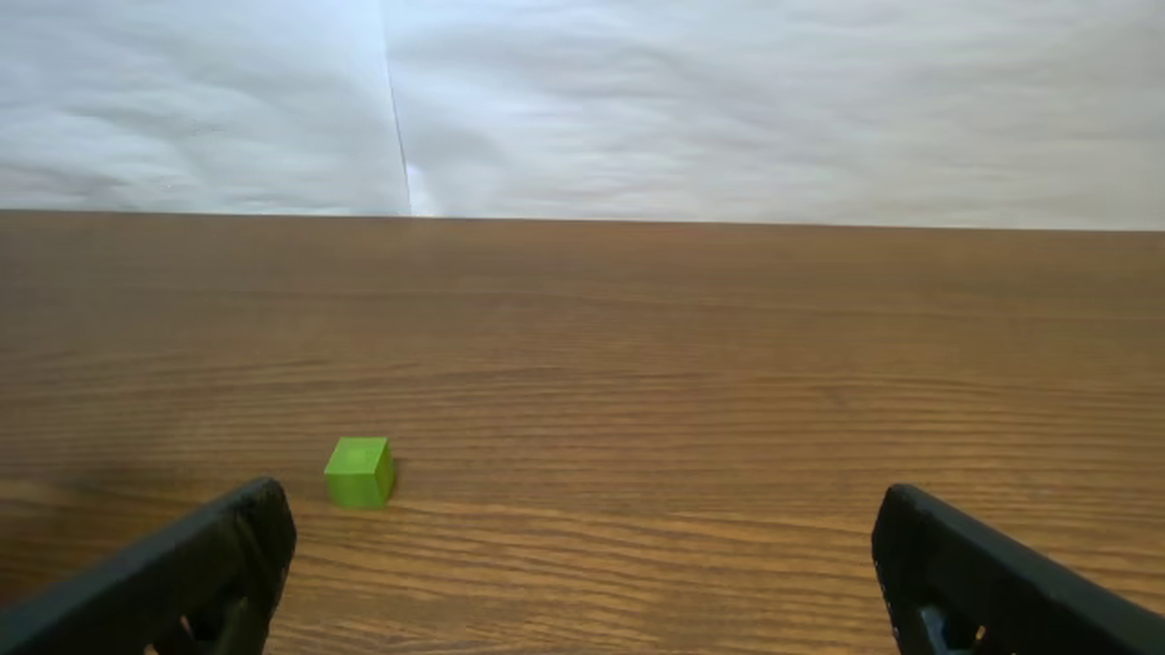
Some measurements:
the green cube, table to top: 0.024 m
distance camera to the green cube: 0.306 m
